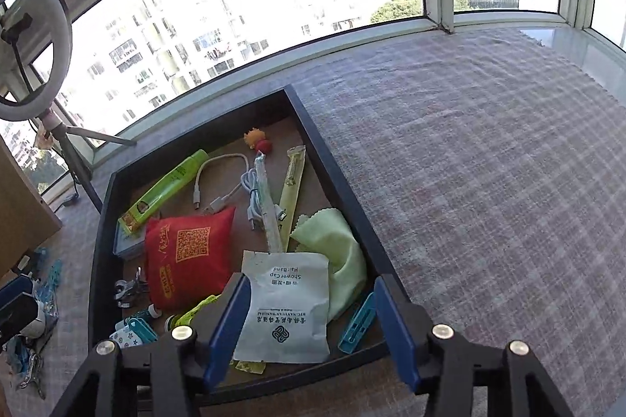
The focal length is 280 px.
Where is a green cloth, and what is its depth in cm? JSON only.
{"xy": [333, 249], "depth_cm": 22.4}
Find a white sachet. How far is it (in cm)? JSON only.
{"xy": [286, 307], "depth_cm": 21.1}
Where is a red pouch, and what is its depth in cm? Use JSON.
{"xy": [189, 258], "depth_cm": 23.6}
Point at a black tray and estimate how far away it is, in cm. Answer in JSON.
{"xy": [338, 172], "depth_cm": 25.2}
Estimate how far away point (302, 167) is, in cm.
31.9
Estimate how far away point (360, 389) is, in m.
0.185
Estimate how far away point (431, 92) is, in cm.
36.8
